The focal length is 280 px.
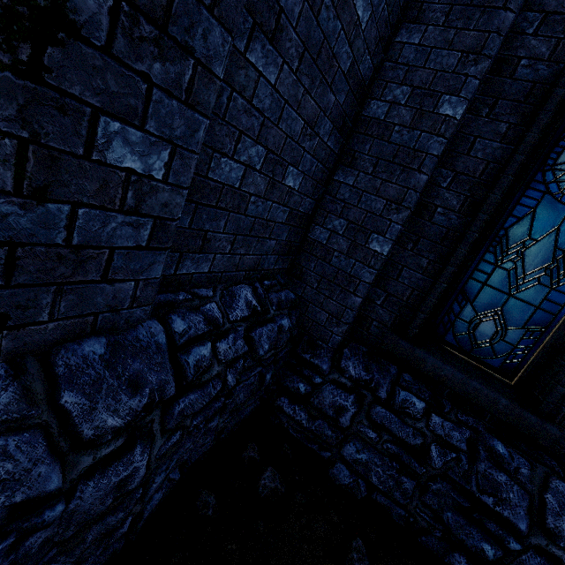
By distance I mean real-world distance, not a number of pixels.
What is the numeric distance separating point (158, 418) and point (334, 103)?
124 inches

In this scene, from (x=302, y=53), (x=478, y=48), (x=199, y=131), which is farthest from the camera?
(x=478, y=48)

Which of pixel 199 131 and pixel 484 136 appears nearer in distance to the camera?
pixel 199 131

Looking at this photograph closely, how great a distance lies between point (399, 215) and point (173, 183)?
2.47 m

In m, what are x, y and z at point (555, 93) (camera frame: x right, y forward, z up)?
(2.47, 2.56, 1.72)

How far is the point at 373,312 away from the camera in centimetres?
357

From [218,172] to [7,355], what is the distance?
1.58 m

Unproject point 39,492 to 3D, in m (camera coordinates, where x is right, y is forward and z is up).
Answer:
(-1.04, 1.21, -0.90)

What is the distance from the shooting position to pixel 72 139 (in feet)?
3.41

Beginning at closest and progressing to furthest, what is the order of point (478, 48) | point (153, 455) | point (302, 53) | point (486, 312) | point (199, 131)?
point (199, 131) → point (153, 455) → point (302, 53) → point (478, 48) → point (486, 312)

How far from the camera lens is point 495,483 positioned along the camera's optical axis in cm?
271

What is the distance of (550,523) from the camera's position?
246cm

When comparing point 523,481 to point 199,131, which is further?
point 523,481

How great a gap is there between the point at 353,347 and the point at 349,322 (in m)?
0.40

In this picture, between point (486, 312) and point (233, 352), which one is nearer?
point (233, 352)

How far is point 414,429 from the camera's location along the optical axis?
305 centimetres

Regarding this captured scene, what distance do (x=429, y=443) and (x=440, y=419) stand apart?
0.28 metres

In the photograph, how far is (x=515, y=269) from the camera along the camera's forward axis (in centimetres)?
311

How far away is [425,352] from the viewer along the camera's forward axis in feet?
10.5

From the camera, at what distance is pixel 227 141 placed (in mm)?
1995

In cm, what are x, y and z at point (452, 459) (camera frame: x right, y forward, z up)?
(175, 292, -183)

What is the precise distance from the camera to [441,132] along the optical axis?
285 centimetres

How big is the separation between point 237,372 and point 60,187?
1983mm
